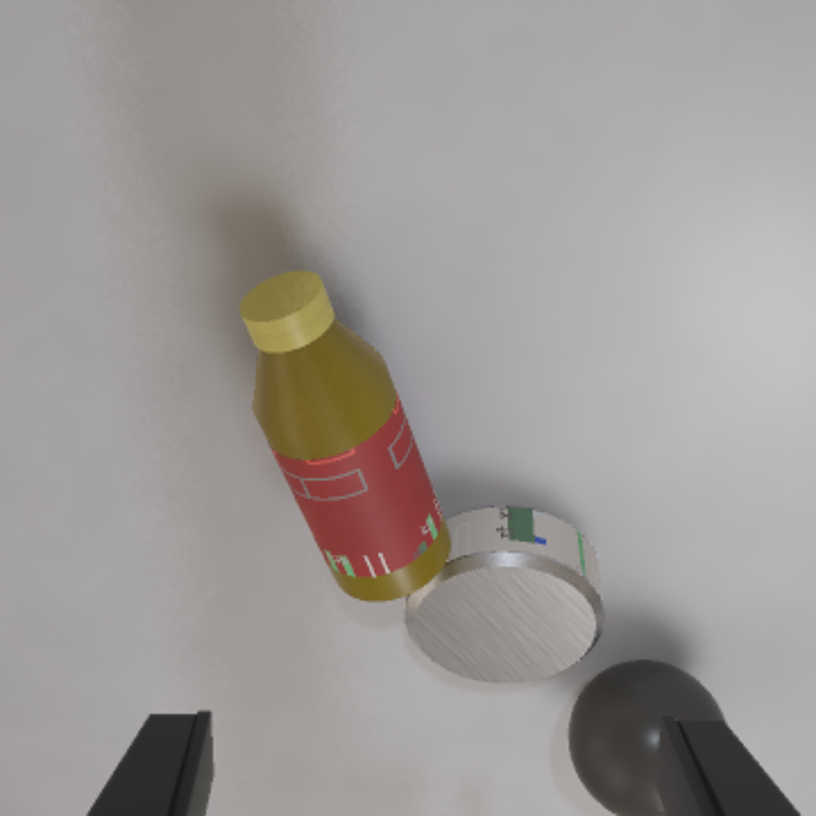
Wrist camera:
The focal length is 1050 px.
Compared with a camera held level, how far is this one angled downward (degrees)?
51°.

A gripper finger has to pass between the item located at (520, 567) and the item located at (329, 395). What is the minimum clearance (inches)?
0.2 in.

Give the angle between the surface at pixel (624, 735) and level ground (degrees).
63°.

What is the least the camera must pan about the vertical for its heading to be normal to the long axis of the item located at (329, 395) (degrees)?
74°.

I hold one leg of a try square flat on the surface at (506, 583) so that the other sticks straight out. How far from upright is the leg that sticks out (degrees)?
0°.

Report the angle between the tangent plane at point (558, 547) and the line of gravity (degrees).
0°.

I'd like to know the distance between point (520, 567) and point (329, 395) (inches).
4.7 in.

